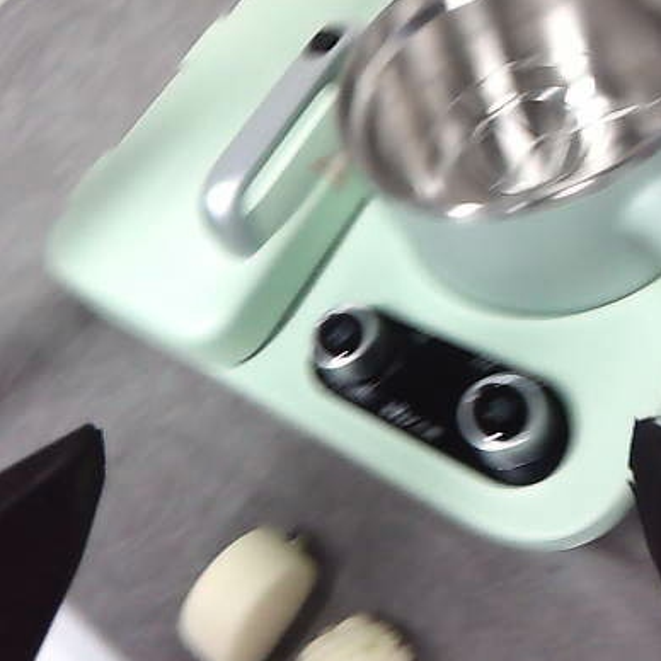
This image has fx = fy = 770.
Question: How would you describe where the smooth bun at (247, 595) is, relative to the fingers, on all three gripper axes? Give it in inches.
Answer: 2.1 inches left, 7.5 inches down, 6.4 inches forward.

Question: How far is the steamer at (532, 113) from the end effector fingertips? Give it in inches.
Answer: 10.0 inches.

